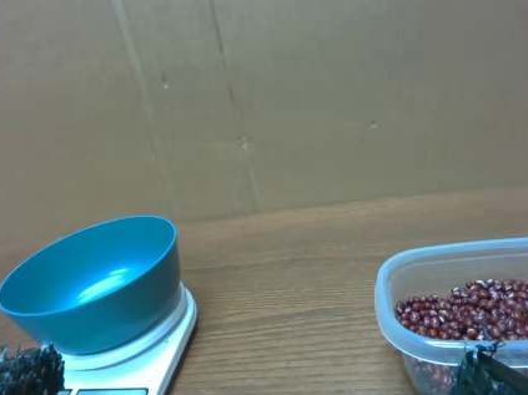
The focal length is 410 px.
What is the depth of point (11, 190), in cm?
74.2
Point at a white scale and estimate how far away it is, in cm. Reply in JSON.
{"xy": [119, 379], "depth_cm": 34.2}
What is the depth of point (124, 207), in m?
0.708
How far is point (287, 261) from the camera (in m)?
0.502
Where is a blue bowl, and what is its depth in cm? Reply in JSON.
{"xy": [124, 257], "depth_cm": 45.6}
